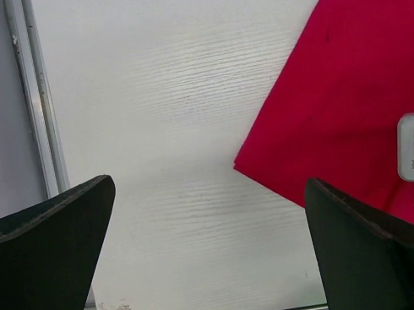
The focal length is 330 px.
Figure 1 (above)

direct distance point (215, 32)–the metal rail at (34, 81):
19.6 cm.
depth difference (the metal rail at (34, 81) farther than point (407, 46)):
4.8 cm.
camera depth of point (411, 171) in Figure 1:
19.4 cm.
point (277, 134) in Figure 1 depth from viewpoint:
32.5 cm.
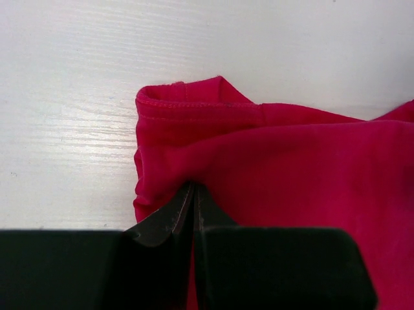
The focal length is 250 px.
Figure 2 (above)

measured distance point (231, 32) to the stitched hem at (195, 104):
6.0 cm.
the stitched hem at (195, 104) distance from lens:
12.9 cm.
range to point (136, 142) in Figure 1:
34.0 cm.
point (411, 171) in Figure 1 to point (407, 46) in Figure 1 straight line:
17.0 cm.
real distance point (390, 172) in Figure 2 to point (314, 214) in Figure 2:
5.5 cm.
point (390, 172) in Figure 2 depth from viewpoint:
15.6 cm.
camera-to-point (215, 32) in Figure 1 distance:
32.0 cm.
